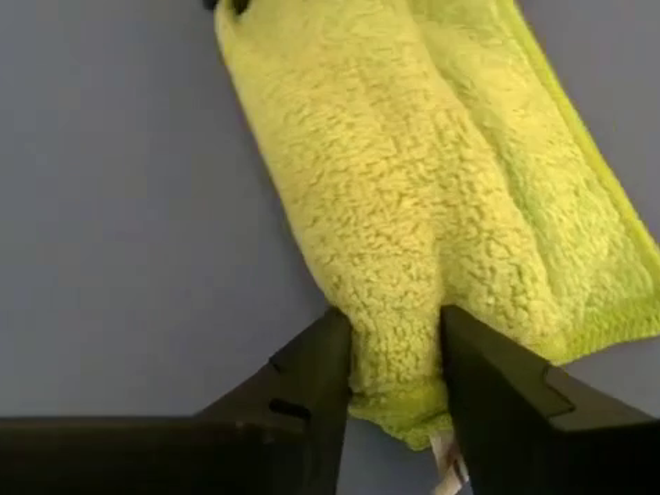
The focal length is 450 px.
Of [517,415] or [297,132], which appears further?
[297,132]

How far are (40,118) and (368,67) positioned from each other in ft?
0.357

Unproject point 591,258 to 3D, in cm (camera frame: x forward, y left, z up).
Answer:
(12.4, -7.4, -0.3)

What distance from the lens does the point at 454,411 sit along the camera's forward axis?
0.091 meters

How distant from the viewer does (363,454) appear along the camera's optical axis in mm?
118

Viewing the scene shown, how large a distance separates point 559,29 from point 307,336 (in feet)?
0.461

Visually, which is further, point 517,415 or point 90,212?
point 90,212

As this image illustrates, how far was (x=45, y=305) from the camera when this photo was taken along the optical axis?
0.435 ft

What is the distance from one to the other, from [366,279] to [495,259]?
35 millimetres

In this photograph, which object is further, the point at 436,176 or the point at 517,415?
the point at 436,176

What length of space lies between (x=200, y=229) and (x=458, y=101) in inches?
3.43

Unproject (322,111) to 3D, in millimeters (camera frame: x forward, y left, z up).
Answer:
(136, 2, 41)

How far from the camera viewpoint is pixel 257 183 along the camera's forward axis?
141mm

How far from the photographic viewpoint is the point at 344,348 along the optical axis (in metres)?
0.085

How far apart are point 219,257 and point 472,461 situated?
0.088 m

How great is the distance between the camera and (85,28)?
0.525 ft

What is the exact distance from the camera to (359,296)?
0.118 m

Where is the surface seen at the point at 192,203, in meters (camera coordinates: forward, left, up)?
(0.140, 0.043, 0.014)

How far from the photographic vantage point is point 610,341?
0.396 feet

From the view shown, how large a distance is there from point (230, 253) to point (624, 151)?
12.6 centimetres

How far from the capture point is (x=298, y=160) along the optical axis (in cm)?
13.3
